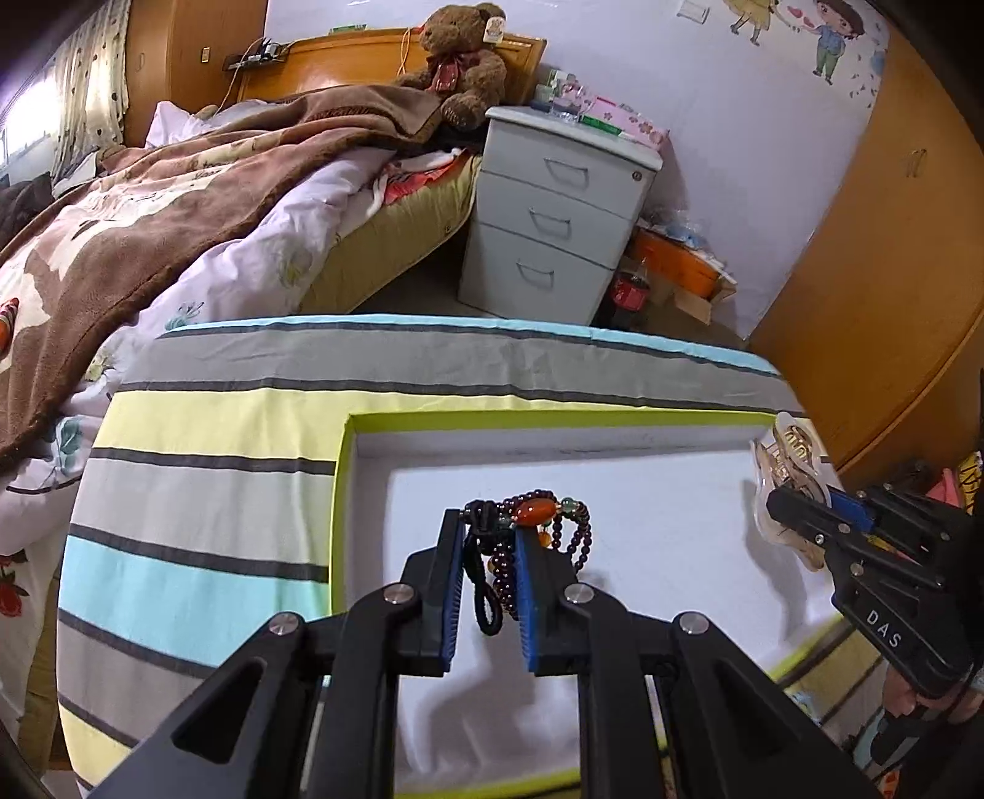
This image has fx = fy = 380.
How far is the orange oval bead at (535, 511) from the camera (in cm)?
11.0
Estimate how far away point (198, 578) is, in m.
0.12
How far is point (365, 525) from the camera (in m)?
0.15
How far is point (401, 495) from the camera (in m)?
0.17
